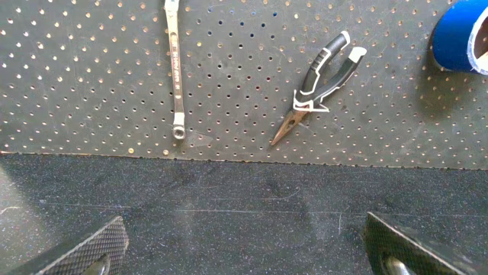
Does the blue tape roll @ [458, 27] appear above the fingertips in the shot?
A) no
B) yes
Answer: B
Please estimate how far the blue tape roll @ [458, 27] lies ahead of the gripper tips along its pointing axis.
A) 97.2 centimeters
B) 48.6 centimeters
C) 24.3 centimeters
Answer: C
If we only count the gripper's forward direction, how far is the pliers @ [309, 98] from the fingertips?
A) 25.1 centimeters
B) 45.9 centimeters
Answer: A
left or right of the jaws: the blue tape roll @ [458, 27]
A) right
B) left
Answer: A
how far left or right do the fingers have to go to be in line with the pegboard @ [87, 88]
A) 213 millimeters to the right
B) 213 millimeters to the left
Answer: B
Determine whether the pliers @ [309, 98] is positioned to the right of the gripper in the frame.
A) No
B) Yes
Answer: B
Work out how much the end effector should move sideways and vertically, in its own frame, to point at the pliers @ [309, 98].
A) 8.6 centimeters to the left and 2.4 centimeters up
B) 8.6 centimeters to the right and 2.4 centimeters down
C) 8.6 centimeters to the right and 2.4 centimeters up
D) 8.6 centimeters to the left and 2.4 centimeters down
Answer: B
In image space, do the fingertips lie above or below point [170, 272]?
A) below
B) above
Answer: B
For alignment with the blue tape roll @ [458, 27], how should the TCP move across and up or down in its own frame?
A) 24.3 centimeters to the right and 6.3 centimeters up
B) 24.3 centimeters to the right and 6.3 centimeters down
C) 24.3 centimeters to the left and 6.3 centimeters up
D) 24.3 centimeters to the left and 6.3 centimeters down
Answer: A
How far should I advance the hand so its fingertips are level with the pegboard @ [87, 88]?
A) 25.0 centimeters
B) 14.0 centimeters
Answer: A
